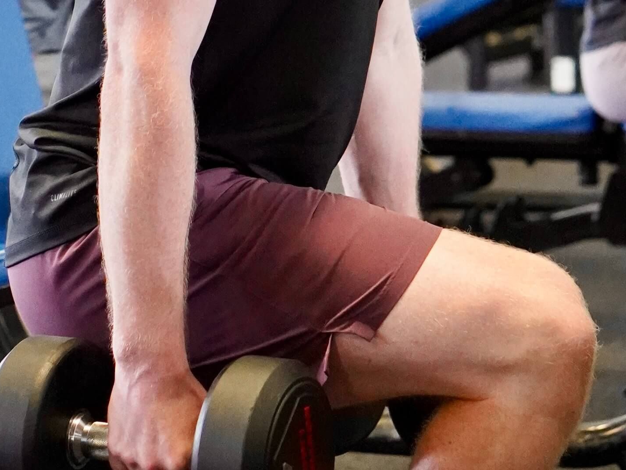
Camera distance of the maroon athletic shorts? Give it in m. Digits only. 1.35
